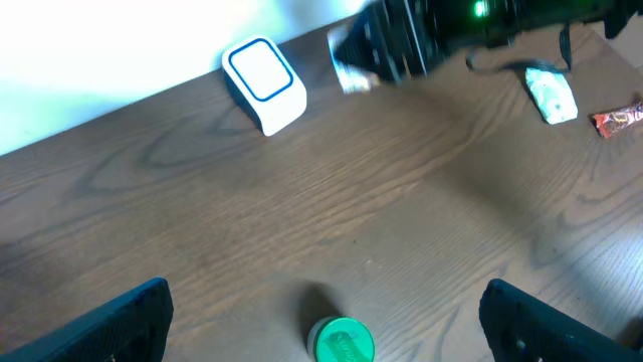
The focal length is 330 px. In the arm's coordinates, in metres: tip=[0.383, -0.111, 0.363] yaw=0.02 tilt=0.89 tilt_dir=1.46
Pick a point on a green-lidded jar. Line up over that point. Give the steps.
Green-lidded jar: at (340, 338)
Spot straight below the gripper: (276, 319)
Gap right in the picture: about 0.068 m
Gap up in the picture: about -0.020 m
Picture right, in the arm's axes = (cos(yaw), sin(yaw)) = (cos(0.02), sin(0.02)) = (1.000, 0.020)
Picture up, in the arm's axes = (-sin(yaw), cos(yaw)) = (-0.020, 1.000)
Move = gap right * picture right + gap up * picture up = 0.068 * (1.000, 0.020) + (-0.020) * (-0.020, 1.000) = (0.068, -0.019) m
New position = tip + move = (0.383, -0.111) + (0.068, -0.019) = (0.451, -0.130) m
Distance to move = sqrt(0.068^2 + (-0.019)^2) = 0.071 m
Lined up already (within 0.02 m)? 0.071 >= 0.02, so no
